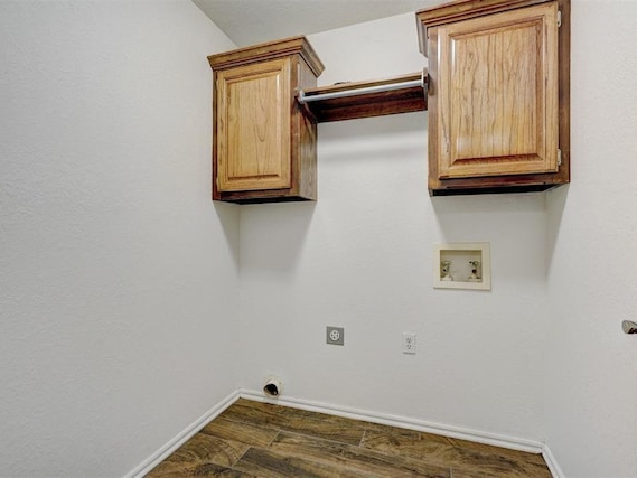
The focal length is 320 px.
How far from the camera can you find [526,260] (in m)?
1.61

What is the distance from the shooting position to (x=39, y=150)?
107 cm

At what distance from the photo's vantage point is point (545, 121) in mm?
1298

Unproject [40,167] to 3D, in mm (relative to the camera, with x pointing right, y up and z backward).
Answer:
(-919, 237, -1076)

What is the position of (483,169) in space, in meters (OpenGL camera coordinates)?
(0.71, 0.30, -1.39)

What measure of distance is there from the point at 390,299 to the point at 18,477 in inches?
63.8

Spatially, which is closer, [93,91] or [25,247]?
[25,247]

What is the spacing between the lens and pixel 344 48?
6.39ft

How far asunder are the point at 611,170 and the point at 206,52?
195 cm

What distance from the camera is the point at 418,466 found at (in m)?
1.48

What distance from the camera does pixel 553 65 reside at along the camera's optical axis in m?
1.29

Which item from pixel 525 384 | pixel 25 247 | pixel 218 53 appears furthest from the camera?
pixel 218 53

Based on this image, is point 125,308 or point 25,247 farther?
point 125,308

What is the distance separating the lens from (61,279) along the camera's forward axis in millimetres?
1135

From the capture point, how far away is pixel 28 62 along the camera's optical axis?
1044 millimetres

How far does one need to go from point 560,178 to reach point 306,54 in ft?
4.51

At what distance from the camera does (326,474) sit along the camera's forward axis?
144cm

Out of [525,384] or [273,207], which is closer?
[525,384]

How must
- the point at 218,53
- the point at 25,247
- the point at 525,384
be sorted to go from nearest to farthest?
the point at 25,247, the point at 525,384, the point at 218,53

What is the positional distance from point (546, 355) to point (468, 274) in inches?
20.0

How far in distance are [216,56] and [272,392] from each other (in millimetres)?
2025

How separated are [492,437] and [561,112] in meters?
1.56

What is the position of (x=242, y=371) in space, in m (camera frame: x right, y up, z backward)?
(-0.50, -0.87, -2.15)
